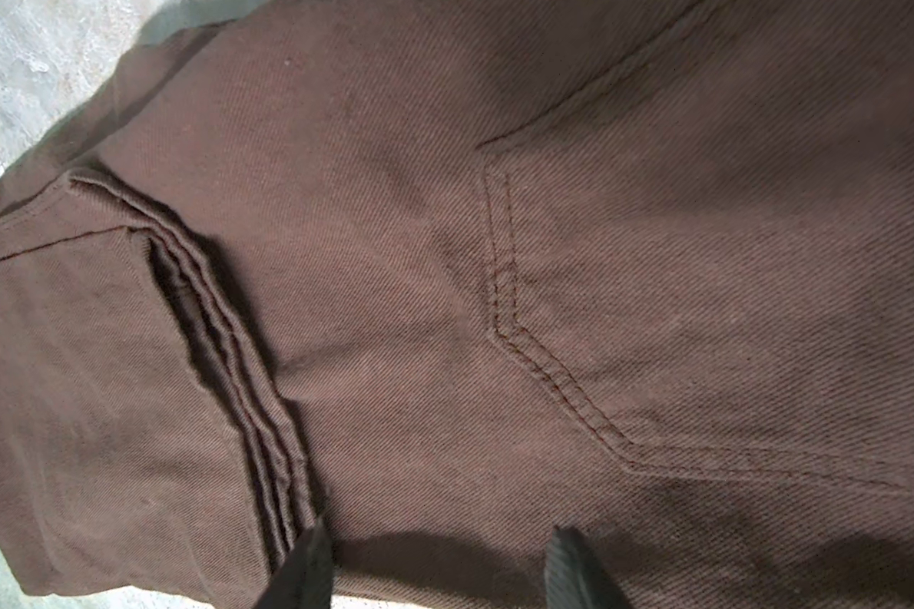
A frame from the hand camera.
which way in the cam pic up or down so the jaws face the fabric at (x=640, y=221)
Up
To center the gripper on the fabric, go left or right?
Right
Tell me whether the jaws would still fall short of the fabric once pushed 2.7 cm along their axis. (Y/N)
Y
